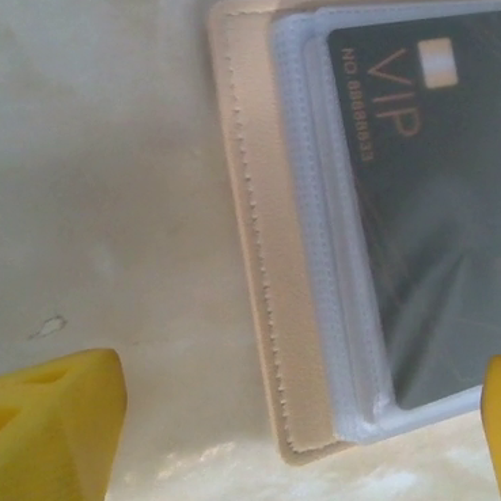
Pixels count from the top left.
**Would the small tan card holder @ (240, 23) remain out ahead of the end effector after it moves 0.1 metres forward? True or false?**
false

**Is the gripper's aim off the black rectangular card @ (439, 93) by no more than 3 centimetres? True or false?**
false

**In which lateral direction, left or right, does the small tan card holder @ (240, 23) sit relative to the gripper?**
left

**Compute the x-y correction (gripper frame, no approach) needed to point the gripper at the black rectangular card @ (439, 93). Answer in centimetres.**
3.1 centimetres right, 3.7 centimetres up

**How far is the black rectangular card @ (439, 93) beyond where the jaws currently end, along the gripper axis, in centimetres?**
5.1 centimetres

